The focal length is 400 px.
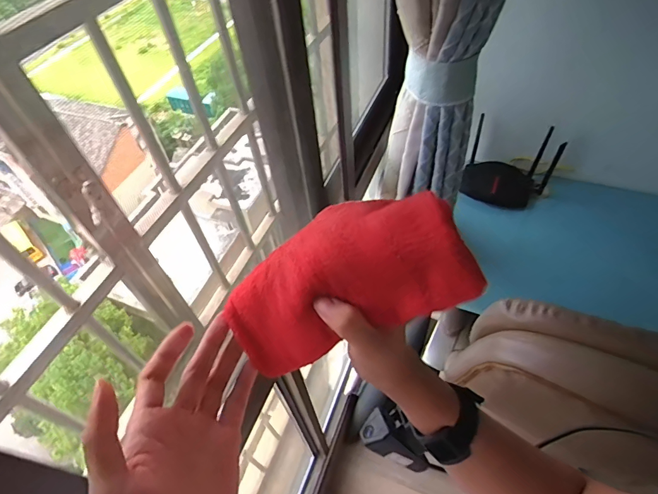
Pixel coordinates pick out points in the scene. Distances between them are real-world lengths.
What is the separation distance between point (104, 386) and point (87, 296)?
36.6 centimetres

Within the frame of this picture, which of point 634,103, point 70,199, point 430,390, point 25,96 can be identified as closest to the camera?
point 430,390

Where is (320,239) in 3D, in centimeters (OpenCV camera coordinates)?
(-0.6, -0.5, 26.6)

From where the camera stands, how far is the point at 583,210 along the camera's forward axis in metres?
1.06

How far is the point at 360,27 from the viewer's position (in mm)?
1064

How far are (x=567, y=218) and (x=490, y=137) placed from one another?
319 millimetres

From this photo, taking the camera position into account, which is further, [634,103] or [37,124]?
[634,103]

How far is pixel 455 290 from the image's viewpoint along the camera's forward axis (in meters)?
0.23

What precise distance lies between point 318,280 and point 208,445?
132 millimetres

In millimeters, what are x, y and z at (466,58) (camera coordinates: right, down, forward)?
(222, -304, 645)

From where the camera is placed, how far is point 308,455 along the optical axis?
125.4cm

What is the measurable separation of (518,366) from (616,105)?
559mm

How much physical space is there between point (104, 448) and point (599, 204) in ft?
3.93

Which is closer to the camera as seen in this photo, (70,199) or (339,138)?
(70,199)

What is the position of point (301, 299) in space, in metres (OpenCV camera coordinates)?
(-0.019, 0.036, 0.272)

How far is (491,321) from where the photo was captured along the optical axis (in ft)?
2.09

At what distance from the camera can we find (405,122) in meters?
0.78

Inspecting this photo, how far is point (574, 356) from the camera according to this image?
524mm

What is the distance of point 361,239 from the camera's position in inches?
9.71

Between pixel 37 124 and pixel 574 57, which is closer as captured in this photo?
pixel 37 124

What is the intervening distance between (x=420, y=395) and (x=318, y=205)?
39.4 cm

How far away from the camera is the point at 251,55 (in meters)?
0.45

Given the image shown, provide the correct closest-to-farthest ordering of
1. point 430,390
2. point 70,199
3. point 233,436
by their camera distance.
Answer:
point 233,436 < point 430,390 < point 70,199
